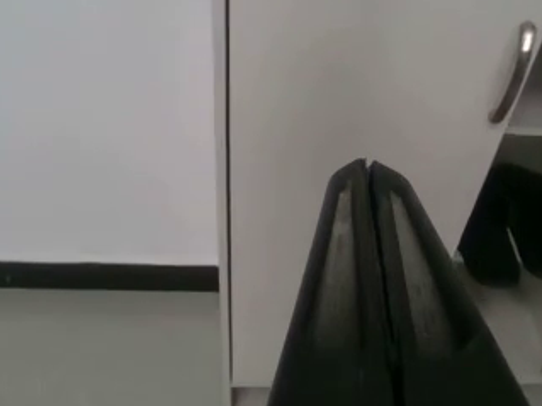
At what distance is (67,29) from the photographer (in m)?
0.689

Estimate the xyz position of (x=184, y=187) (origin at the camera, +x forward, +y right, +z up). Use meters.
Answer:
(0.859, -0.130, 0.023)

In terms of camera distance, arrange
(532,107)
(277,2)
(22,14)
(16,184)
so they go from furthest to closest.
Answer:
(16,184) → (22,14) → (532,107) → (277,2)

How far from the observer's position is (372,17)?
0.380 meters

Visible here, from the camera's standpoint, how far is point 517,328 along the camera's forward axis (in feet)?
2.800

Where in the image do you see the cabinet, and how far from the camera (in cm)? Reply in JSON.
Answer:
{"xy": [359, 45], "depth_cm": 39.3}

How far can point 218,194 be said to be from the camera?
1.565ft

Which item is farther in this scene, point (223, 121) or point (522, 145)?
point (522, 145)

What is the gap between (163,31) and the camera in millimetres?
688

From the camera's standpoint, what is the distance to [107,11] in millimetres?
671

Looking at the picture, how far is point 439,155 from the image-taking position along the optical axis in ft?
1.537

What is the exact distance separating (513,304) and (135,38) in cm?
70.0

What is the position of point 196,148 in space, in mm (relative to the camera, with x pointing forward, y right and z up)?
(807, -106, 78)

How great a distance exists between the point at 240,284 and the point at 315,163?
173mm

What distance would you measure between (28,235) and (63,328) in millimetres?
167

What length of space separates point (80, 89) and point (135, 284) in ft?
1.280

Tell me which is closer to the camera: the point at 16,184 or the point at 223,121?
the point at 223,121

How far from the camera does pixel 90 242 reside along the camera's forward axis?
940mm
